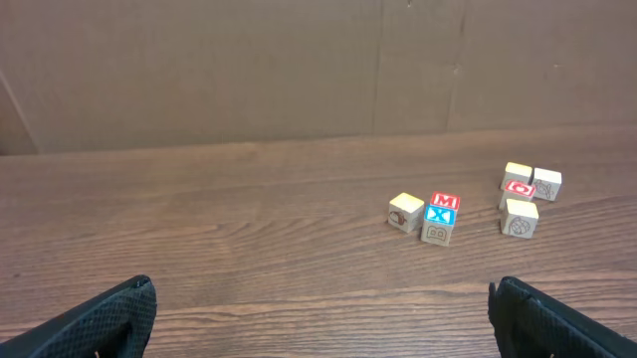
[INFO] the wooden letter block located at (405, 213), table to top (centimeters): 3
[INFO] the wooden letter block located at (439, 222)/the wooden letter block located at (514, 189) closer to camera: wooden letter block located at (439, 222)
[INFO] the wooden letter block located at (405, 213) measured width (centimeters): 4
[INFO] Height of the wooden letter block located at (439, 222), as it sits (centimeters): 3
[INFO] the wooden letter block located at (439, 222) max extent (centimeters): 4
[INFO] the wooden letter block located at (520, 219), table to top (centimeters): 3
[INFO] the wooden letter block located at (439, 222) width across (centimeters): 3
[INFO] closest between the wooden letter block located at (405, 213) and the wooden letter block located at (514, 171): wooden letter block located at (405, 213)
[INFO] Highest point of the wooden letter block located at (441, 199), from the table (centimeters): 3
